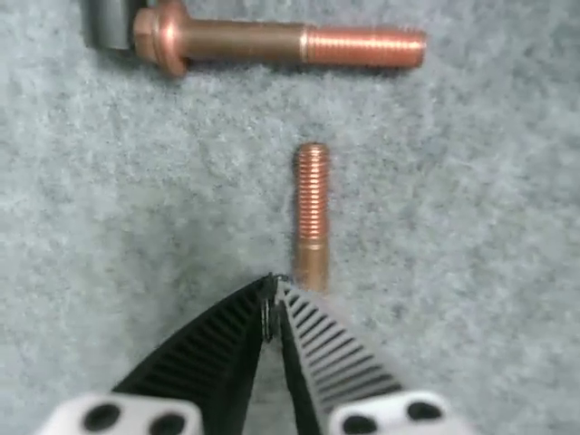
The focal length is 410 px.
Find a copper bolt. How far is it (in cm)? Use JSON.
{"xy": [169, 38], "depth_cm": 10.7}
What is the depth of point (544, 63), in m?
0.095
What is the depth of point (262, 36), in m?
0.104
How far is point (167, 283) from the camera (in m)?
0.152
